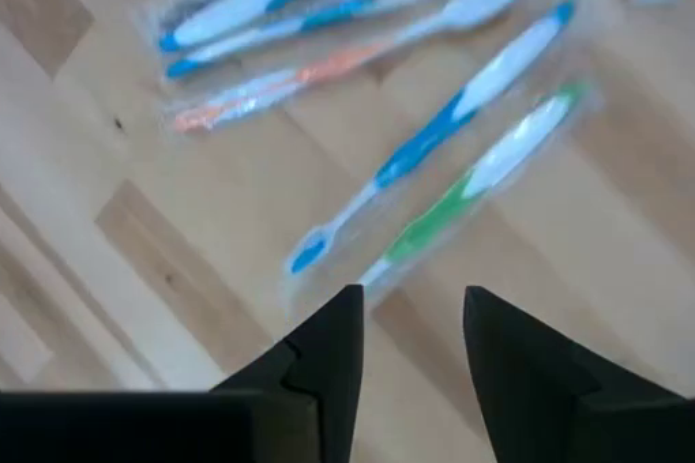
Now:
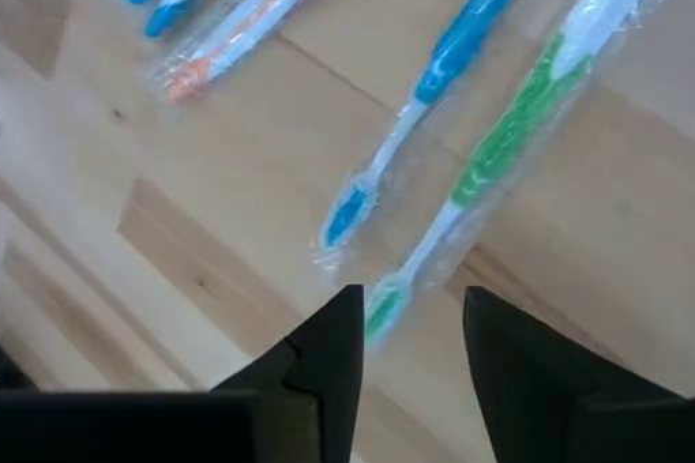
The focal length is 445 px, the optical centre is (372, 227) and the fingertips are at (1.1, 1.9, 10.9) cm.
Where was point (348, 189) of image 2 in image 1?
[314, 235]
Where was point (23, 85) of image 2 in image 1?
[22, 74]
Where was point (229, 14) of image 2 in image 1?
[245, 81]
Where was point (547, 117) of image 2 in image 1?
[456, 218]
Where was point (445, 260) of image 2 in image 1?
[374, 296]
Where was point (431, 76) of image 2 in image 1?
[387, 172]
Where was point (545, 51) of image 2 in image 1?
[462, 178]
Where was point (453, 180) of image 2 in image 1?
[388, 244]
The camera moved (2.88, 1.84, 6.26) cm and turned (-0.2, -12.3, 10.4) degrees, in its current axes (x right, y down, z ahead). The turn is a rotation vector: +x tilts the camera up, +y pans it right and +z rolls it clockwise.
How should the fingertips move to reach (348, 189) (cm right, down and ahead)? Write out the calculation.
In image 1: (314, 235)
Lens distortion: small
Without the rotation = (314, 235) rotated by (0.2, 12.3, -10.4) degrees = (412, 235)
Parallax in x = 412 − 348 = 64 px
Pixels from centre = 412 − 372 = 40 px
Depth = (focal length × move right − pixels from centre × move ahead) / parallax = (445 × 2.88 − 40 × 6.26) / 64 = (1281.6 − 250.4) / 64 = 1031.2 / 64 = 16.1 cm
Right of the camera = (x − centre x) × depth / focal length = (348 − 372) × 16.1 / 445 = -0.9 cm
Down from the camera = (y − centre y) × depth / focal length = (189 − 227) × 16.1 / 445 = -1.4 cm
From the fingertips = (right, down, depth) − fingertips = (-0.9, -1.4, 16.1) − (1.1, 1.9, 10.9) = (-2.0, -3.3, 5.2) cm
Between the fingers? no
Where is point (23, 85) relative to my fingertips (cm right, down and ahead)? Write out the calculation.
In image 1: (22, 74)
Lens distortion: small
Without the rotation = (22, 74) rotated by (0.2, 12.3, -10.4) degrees = (137, 142)
Parallax in x = 137 − 23 = 114 px
Pixels from centre = 137 − 372 = -235 px
Depth = (focal length × move right − pixels from centre × move ahead) / parallax = (445 × 2.88 − (-235) × 6.26) / 114 = (1281.6 − (-1471.1)) / 114 = 2752.7 / 114 = 24.1 cm
Right of the camera ≈ -19.1 cm
Down from the camera ≈ -7.8 cm
From the fingertips = (right, down, depth) − fingertips = (-19.1, -7.8, 24.1) − (1.1, 1.9, 10.9) = (-20.2, -9.7, 13.2) cm
Between the fingers? no
